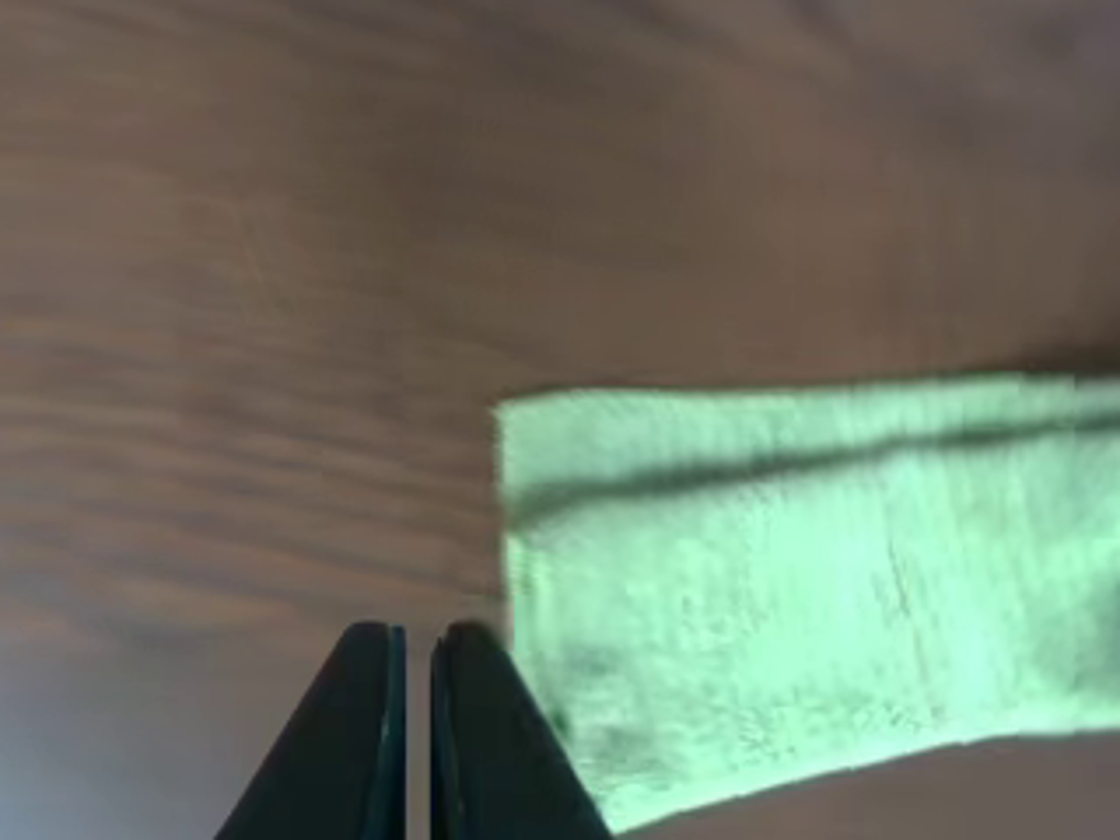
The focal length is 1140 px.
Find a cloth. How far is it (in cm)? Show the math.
Location: (880, 572)
Endpoints: (1008, 378), (1020, 731)
Apparent size = √((1020 - 1008)² + (731 - 378)²) = 353 px
Physical size ≈ 12.3 cm
Depth = focal length × physical size / apparent size = 1140 × 12.3 / 353 = 39.7 cm
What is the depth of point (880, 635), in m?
0.383
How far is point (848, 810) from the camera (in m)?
0.368
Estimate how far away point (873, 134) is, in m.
0.428
